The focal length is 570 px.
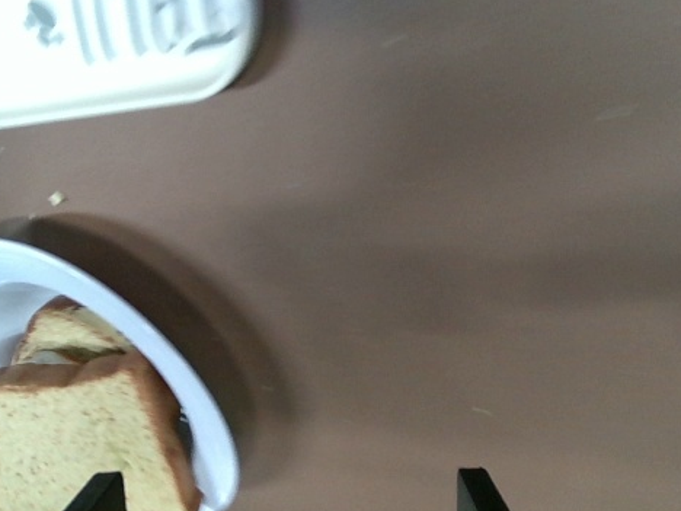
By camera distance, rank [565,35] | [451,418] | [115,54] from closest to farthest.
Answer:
[565,35], [115,54], [451,418]

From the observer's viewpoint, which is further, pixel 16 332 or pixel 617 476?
pixel 16 332

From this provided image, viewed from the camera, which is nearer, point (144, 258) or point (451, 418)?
point (451, 418)

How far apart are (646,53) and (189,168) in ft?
0.576

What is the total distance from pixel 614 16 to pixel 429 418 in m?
0.185

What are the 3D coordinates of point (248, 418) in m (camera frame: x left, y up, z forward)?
(0.055, -0.097, 0.329)

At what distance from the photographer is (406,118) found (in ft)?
0.644

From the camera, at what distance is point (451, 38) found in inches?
6.97

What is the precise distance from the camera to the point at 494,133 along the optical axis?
0.187 m

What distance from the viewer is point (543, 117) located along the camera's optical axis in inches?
7.02

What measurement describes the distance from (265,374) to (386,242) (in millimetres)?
118

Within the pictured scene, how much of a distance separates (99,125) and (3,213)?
0.112m

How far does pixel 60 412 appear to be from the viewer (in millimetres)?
299

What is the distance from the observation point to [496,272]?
21.3 centimetres

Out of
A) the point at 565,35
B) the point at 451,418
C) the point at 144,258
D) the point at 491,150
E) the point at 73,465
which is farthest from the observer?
the point at 73,465

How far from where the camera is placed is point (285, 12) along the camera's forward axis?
19.4 centimetres

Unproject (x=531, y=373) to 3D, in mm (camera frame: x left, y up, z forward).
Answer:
(-79, -49, 231)

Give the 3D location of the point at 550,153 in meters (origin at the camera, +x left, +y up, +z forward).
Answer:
(-0.068, 0.033, 0.183)

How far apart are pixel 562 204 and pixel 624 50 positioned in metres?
0.051

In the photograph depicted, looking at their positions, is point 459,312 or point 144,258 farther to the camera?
point 144,258

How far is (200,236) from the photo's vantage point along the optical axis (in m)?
0.266

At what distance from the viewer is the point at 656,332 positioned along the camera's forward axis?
0.200 metres

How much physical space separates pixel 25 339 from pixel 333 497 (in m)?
0.207
